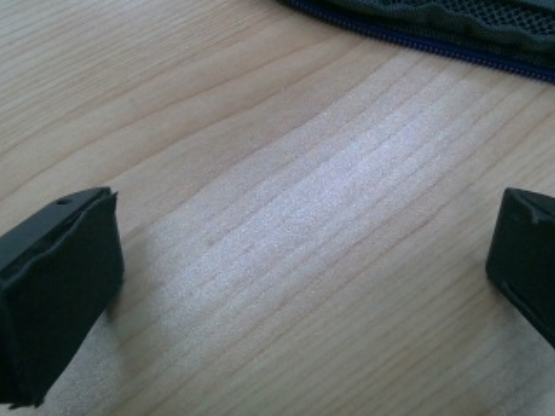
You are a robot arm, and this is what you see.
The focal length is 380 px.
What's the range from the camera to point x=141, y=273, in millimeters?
Along the camera's viewing axis, point x=141, y=273 is 98 millimeters out.
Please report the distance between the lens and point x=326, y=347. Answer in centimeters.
Point x=326, y=347 lies at roughly 9 centimeters from the camera.
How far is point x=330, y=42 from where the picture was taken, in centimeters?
Seen from the camera, point x=330, y=42 lies at a depth of 13 centimeters.
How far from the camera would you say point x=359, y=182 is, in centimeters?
Measured from the camera, point x=359, y=182 is 11 centimeters away.
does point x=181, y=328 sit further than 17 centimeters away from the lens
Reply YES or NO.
NO
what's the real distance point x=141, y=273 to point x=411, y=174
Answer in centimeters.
The 3D distance between point x=141, y=273 and point x=411, y=174 comes to 8 centimeters.
